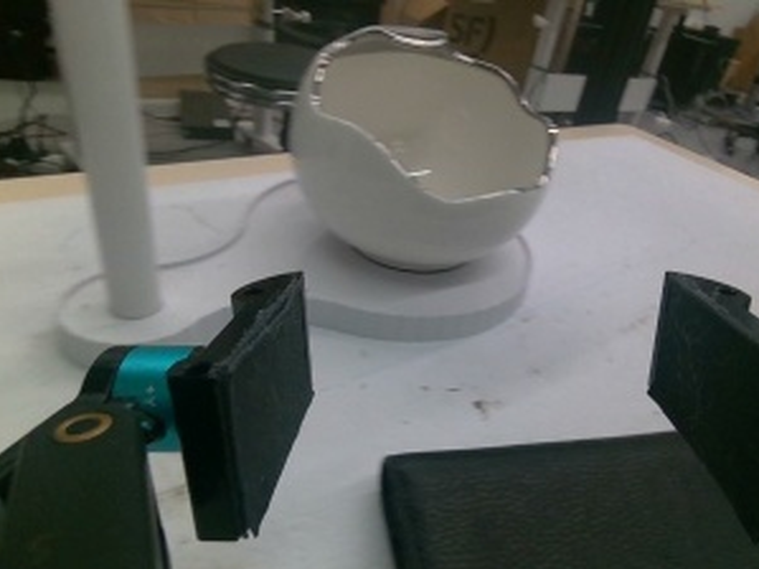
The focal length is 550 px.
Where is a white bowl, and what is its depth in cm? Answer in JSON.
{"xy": [425, 148], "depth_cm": 34.0}
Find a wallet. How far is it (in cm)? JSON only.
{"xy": [585, 524], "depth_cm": 18.0}
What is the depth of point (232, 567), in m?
0.163
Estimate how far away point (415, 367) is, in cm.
25.3
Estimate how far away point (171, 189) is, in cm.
34.9
